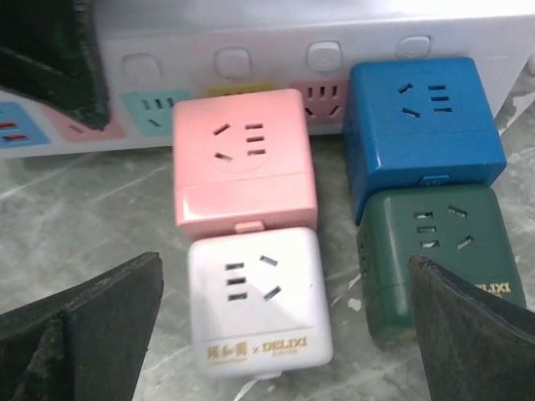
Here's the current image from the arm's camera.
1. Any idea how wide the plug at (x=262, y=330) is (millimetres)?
Around 55 millimetres across.
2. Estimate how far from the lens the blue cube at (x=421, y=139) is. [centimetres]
The blue cube at (x=421, y=139) sits about 17.8 centimetres away.
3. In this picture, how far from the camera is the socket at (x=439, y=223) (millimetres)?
Around 173 millimetres.
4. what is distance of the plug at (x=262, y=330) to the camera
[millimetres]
167 millimetres.
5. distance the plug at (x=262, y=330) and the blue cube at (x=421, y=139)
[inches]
About 4.0 inches apart.
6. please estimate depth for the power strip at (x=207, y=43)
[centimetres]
It's roughly 18.3 centimetres from the lens.
